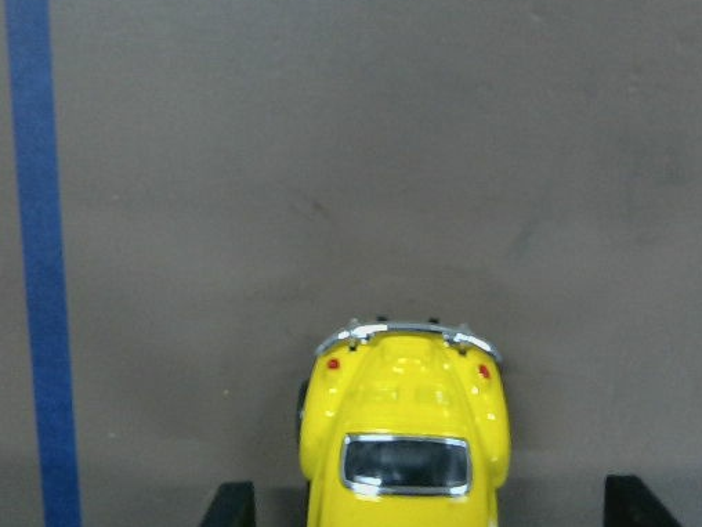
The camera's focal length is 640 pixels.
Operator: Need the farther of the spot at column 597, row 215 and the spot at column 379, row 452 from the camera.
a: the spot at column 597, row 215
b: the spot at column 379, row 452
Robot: a
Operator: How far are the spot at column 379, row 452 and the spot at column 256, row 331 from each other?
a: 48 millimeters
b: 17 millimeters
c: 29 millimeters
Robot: a
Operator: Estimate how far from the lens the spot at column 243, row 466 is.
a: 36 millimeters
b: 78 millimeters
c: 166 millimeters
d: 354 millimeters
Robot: c
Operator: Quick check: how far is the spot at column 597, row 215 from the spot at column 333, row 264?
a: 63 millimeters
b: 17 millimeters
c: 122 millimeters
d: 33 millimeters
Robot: a
